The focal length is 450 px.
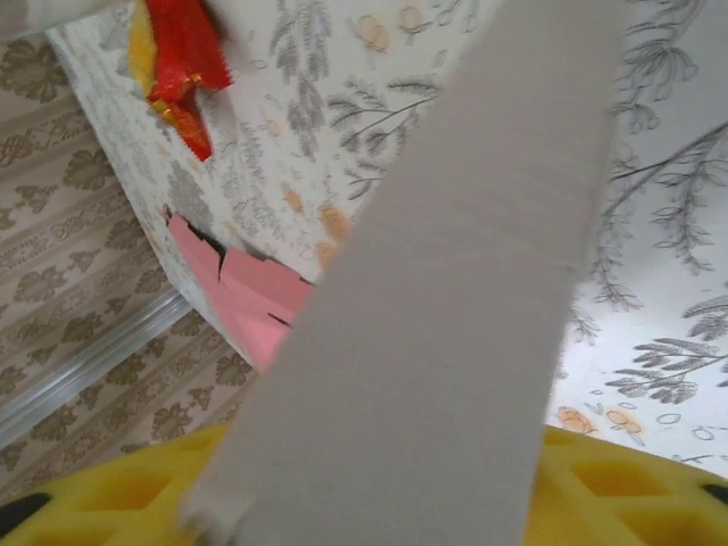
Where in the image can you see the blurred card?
(455, 284)

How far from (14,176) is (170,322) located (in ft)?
1.367

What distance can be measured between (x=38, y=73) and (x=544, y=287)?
1.881 ft

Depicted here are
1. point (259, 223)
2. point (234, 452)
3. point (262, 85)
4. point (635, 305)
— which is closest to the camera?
point (234, 452)

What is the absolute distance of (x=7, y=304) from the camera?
1.999ft

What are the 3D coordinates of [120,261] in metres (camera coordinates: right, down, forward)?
(-0.403, -0.019, 0.719)

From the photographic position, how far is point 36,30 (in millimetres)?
215

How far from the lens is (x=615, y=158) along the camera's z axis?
0.125 m

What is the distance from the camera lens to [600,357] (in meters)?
0.177

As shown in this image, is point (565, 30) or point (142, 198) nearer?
point (565, 30)

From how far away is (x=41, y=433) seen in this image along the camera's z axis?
740mm

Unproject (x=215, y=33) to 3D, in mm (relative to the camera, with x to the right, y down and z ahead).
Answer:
(-78, -123, 226)

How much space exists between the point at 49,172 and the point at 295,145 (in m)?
0.459

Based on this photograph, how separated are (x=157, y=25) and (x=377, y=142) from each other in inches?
4.59

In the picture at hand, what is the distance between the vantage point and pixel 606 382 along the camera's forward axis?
18.3cm

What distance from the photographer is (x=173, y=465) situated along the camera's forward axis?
0.072 m

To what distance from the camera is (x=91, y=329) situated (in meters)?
0.771

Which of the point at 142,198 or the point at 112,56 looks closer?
the point at 112,56
